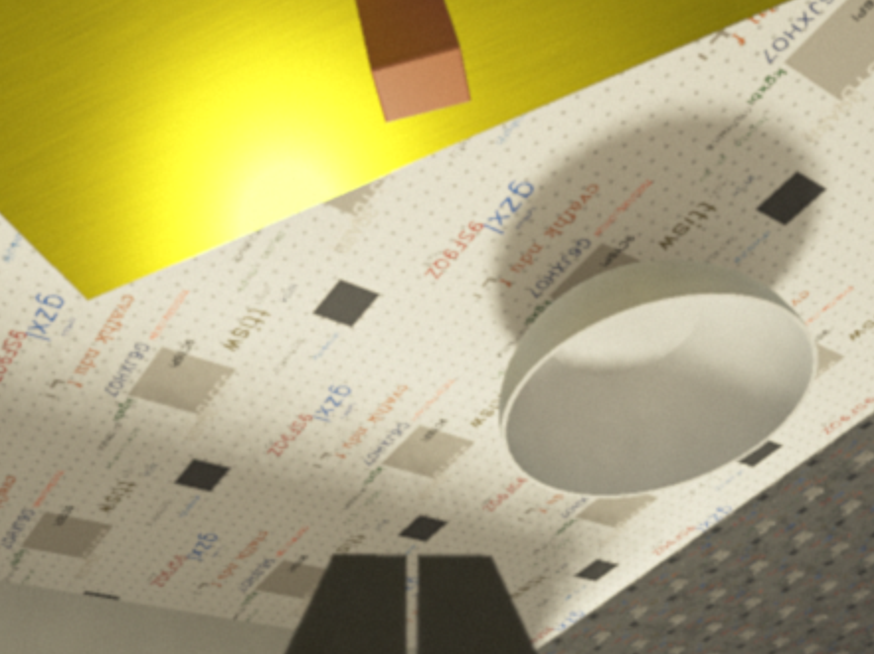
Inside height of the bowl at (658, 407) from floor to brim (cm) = 5.4
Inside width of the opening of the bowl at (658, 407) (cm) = 14.9
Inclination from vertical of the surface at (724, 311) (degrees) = 50
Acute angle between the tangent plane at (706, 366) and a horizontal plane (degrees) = 43
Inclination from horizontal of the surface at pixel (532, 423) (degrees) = 57
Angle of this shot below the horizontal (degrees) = 42
